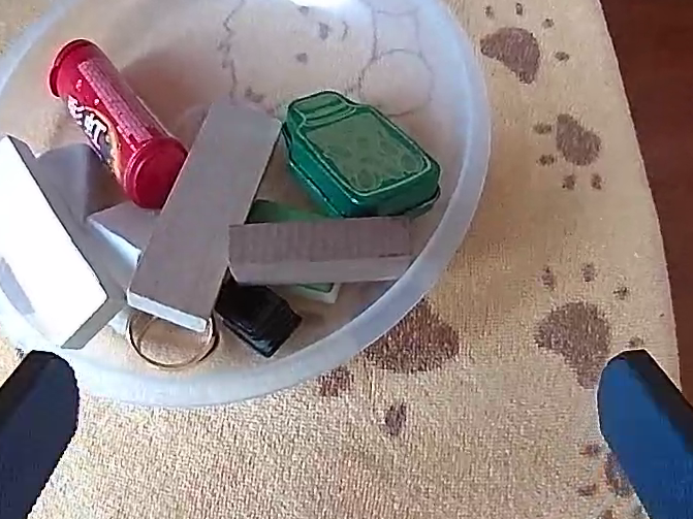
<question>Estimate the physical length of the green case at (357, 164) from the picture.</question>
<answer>2.5 in</answer>
